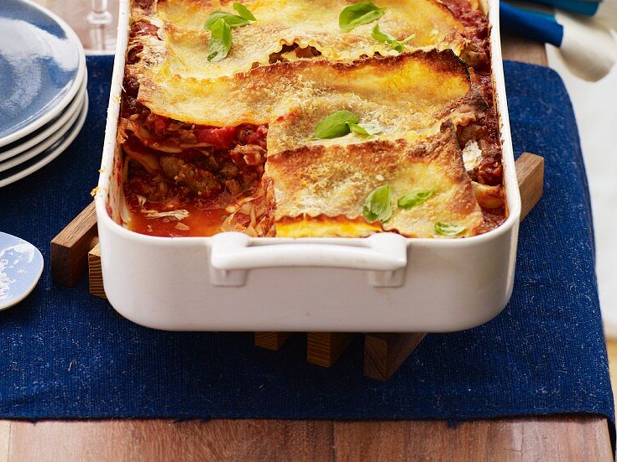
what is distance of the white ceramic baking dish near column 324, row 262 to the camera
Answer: 91.5 centimeters
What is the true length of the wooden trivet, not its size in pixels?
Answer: 28.1 centimeters
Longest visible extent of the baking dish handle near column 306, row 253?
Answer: 10.1 centimeters
